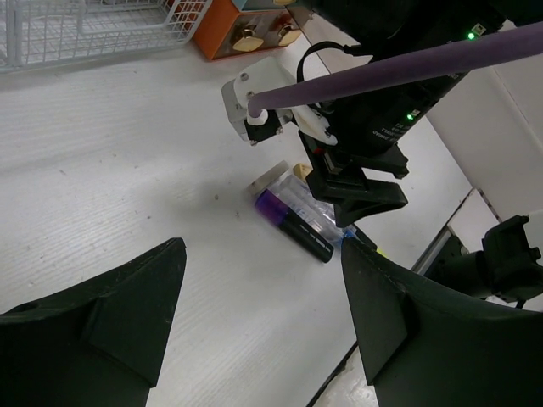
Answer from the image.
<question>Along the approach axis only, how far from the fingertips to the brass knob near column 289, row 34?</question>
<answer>380 mm.</answer>
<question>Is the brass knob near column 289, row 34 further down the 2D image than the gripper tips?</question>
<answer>No.</answer>
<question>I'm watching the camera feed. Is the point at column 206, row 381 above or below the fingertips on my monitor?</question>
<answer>Below.</answer>
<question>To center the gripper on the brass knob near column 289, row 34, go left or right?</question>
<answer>Right.</answer>
